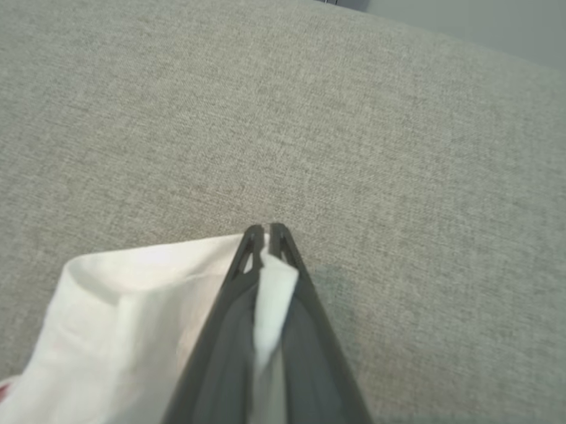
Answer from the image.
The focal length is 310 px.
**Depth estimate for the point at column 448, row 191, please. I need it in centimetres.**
The point at column 448, row 191 sits about 14.3 centimetres away.

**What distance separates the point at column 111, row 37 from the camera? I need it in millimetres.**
Roughly 152 millimetres from the viewpoint.

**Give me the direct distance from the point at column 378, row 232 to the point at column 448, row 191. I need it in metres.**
The distance is about 0.040 metres.

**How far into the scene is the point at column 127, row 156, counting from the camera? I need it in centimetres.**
I'd say 12.7 centimetres.

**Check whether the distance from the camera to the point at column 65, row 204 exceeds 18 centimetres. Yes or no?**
no

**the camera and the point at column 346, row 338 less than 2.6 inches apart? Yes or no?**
no

